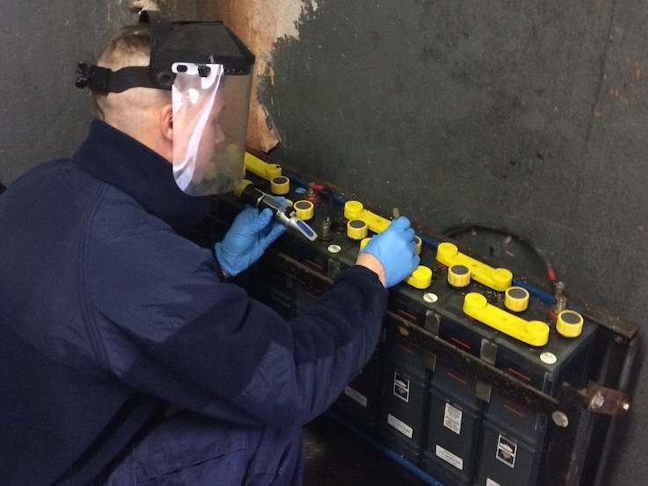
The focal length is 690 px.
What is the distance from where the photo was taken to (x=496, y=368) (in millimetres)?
1206

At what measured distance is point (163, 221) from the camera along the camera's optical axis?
117cm

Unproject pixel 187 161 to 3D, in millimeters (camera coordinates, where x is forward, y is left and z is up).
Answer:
(1206, 237, 142)

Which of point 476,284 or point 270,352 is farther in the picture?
point 476,284

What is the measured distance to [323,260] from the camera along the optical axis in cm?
143

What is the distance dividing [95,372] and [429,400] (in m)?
0.66

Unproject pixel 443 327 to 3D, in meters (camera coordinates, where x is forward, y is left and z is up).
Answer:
(1.26, -0.22, -0.15)

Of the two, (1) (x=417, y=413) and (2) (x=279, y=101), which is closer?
(1) (x=417, y=413)

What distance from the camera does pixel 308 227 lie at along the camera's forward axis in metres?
1.42

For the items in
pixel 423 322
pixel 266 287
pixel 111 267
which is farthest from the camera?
pixel 266 287

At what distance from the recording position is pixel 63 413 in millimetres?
1103

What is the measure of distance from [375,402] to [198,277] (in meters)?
0.63

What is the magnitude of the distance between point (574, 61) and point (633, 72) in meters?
0.10

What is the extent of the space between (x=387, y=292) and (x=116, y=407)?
0.53 meters

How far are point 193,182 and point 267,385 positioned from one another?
0.39 metres

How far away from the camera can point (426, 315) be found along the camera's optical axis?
4.20ft

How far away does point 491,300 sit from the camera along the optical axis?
1.27 metres

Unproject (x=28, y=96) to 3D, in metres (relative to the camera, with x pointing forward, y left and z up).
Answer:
(1.70, 0.72, 0.36)

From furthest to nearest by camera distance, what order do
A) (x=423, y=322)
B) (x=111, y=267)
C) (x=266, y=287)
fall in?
(x=266, y=287), (x=423, y=322), (x=111, y=267)

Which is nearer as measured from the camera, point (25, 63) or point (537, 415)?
point (537, 415)

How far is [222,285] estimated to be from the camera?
1.08m

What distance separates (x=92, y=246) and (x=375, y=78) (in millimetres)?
776

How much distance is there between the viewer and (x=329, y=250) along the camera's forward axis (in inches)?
55.6
